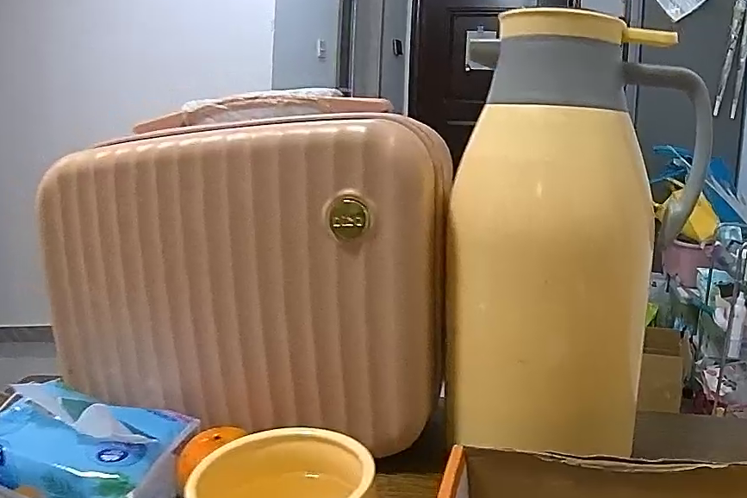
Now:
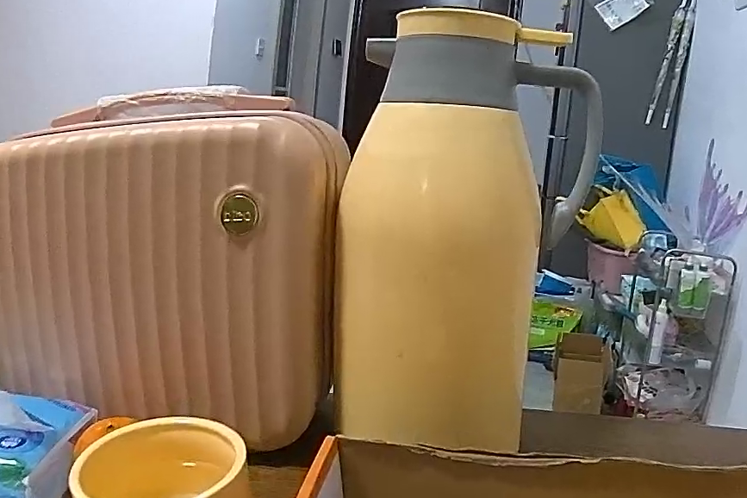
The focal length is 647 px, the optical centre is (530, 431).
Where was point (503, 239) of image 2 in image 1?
[620, 242]
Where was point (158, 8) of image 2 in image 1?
[215, 14]
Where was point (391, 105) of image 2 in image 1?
[499, 107]
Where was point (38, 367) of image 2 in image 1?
[133, 377]
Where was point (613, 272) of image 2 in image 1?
[687, 265]
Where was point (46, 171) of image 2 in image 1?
[136, 179]
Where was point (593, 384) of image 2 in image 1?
[672, 378]
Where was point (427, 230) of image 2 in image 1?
[545, 234]
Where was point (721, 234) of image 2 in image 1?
out of view
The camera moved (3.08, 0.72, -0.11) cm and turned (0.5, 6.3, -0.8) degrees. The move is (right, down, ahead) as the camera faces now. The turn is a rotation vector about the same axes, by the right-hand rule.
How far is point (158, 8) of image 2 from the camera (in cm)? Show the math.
In image 1: (215, 14)
Lens distortion: too large to triangulate
Estimated depth ≈ 184.1 cm
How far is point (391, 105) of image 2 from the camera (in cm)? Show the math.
In image 1: (499, 107)
Lens distortion: too large to triangulate
Estimated depth ≈ 35.5 cm
